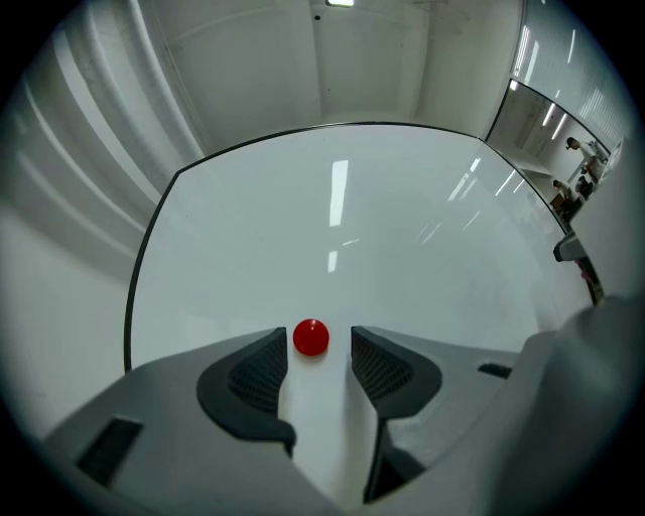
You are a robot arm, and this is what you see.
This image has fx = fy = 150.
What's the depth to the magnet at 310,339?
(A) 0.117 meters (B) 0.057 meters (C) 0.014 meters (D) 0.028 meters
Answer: (A)
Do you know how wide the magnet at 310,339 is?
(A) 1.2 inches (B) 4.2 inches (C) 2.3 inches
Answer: (A)
